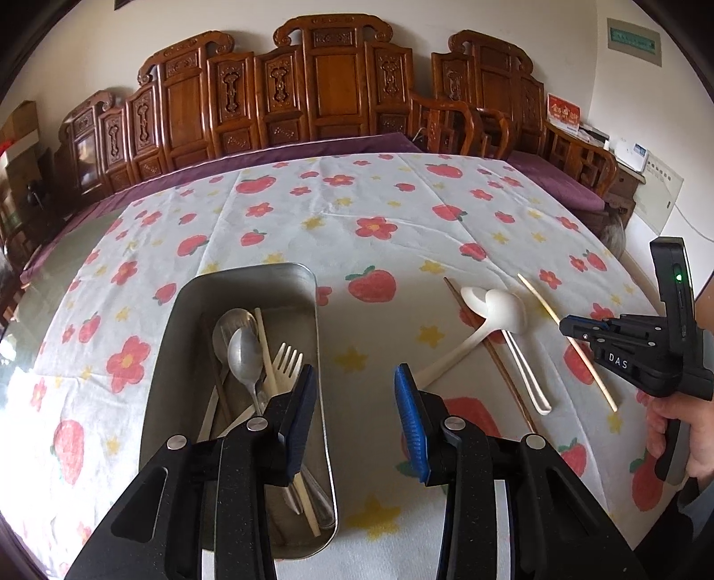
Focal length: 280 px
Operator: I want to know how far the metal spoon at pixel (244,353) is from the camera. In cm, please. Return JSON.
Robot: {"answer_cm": 18.9}
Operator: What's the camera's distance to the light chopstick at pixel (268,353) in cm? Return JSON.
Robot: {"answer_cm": 20.6}
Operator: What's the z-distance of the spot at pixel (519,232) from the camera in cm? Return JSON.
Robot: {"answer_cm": 35.5}
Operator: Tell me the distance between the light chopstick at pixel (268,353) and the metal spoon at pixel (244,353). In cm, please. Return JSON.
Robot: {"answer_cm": 2.2}
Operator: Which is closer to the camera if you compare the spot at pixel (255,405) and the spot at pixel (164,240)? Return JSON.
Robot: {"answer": "spot at pixel (255,405)"}
